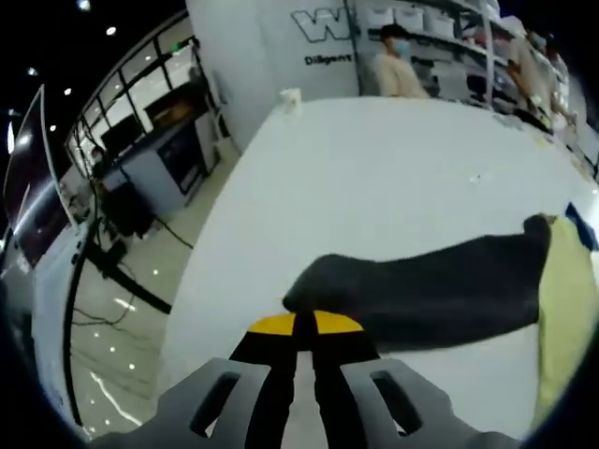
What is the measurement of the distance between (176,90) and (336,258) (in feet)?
10.911

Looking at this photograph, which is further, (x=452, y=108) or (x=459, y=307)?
(x=452, y=108)

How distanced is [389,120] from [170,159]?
1.751 metres

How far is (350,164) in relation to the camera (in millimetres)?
329

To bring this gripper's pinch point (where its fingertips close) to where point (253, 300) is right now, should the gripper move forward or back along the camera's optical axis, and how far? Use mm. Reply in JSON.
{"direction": "forward", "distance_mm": 70}

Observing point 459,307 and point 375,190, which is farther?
point 375,190

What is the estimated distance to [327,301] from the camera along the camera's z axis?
126 millimetres

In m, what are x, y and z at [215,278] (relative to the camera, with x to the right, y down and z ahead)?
(-0.109, 0.066, 0.221)

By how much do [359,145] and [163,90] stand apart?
3612mm

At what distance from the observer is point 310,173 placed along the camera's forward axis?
330mm

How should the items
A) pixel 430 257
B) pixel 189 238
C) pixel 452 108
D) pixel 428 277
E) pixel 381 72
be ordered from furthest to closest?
1. pixel 189 238
2. pixel 381 72
3. pixel 452 108
4. pixel 430 257
5. pixel 428 277

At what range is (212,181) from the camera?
6.502ft

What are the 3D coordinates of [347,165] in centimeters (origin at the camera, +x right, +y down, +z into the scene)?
(7.5, -10.3, 32.9)

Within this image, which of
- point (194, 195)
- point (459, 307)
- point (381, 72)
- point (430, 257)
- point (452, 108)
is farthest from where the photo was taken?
point (194, 195)

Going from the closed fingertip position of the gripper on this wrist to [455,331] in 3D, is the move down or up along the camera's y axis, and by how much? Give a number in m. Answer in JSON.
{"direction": "down", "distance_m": 0.033}

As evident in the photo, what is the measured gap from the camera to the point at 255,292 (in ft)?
0.659

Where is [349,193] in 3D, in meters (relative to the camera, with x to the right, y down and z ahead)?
(0.065, -0.045, 0.279)

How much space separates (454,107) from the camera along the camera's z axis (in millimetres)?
541

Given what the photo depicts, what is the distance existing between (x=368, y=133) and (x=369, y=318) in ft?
1.352

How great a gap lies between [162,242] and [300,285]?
1936 millimetres

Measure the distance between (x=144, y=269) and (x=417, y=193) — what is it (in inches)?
78.89

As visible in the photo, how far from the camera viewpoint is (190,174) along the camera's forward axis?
1729 mm

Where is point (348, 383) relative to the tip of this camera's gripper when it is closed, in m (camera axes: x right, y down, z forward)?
(0.017, 0.002, -0.076)

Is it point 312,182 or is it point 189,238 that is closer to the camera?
point 312,182

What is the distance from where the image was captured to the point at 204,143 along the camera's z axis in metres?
1.840

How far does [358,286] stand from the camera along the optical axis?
0.432 ft

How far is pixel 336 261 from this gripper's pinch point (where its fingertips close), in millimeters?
50
